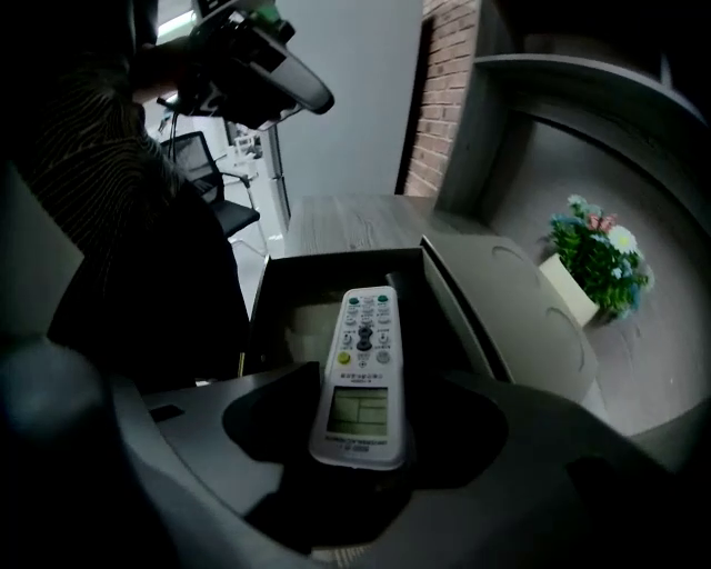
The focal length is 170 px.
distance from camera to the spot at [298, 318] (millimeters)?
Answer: 163 mm.
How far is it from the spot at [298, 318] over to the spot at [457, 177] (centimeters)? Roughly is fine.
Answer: 42 cm.
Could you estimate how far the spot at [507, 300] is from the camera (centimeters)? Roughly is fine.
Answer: 14 cm.
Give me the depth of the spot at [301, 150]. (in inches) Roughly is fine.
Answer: 20 in.
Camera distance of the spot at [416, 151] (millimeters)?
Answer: 597 mm.
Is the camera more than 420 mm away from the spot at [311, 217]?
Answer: No.
